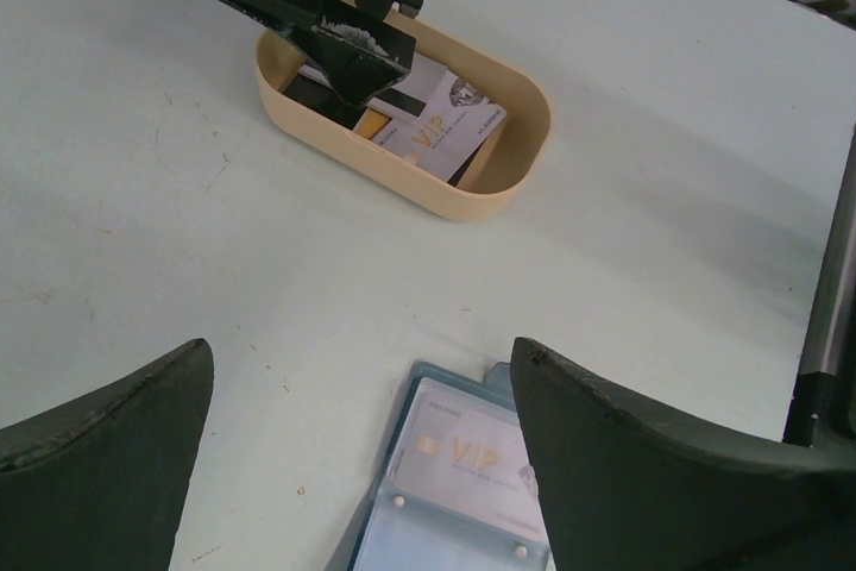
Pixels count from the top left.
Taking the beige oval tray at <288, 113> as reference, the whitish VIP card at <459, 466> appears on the right side in the photo.
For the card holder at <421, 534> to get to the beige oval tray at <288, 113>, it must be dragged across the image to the left.
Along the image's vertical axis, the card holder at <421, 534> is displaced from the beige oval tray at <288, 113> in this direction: down.
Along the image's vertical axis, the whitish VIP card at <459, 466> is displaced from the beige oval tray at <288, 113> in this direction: down.
